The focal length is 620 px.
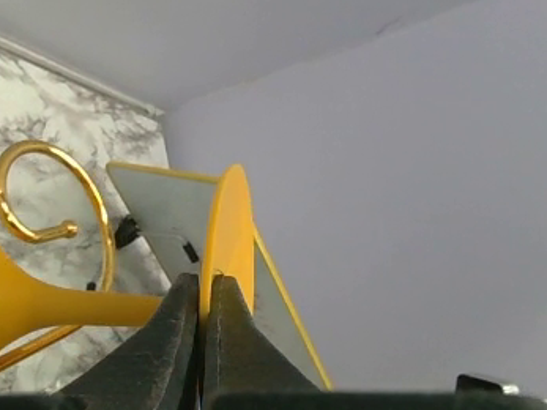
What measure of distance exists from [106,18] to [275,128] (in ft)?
1.195

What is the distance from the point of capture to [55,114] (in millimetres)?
774

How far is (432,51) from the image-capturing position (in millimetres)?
938

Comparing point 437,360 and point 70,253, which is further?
point 437,360

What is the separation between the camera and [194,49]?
882mm

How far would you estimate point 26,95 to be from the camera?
0.729 m

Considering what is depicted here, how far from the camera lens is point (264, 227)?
1.018 metres

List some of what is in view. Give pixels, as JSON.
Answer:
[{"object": "gold curl", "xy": [98, 205]}]

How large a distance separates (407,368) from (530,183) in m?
0.315

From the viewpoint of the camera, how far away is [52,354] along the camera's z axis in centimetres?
65.0

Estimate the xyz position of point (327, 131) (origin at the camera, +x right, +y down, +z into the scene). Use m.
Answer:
(0.084, -0.116, 0.991)

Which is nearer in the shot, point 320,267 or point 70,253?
point 70,253

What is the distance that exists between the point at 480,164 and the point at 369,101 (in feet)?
0.626

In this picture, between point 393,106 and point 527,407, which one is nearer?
point 527,407

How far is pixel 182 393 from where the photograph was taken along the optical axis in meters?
0.082

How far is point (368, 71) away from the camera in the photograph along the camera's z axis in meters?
0.972

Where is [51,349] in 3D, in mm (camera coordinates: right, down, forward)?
(-239, 155, 649)

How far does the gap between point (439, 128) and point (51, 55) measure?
21.90 inches
